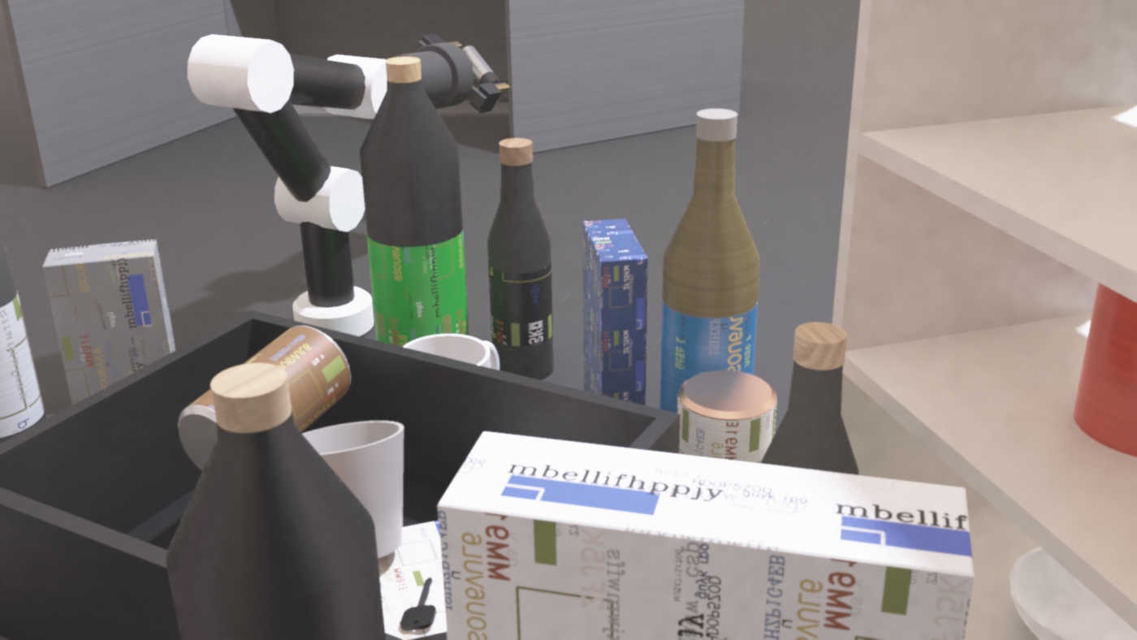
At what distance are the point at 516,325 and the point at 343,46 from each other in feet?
4.430

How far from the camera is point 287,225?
5.082 ft

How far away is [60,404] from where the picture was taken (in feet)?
3.636

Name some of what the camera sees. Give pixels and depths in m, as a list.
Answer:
- battery (480,67): 1.422 m

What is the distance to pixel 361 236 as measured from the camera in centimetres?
150.6

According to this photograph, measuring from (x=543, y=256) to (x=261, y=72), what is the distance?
29.9cm

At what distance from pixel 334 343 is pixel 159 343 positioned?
21.6 centimetres

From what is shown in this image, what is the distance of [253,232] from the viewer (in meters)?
1.526

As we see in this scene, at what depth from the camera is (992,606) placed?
799 millimetres

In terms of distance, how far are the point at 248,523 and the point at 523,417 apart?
1.404ft

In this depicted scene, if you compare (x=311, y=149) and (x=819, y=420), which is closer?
(x=819, y=420)

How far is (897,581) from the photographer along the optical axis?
397 millimetres

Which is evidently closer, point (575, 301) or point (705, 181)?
point (705, 181)

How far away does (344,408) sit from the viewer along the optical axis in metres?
0.977

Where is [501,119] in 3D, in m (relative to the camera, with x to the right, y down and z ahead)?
(-0.116, -0.345, 2.018)

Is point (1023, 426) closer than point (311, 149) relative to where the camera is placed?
Yes

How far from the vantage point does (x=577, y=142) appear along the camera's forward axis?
6.105 feet

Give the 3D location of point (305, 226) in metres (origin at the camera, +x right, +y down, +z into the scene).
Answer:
(-0.266, -0.095, 1.184)
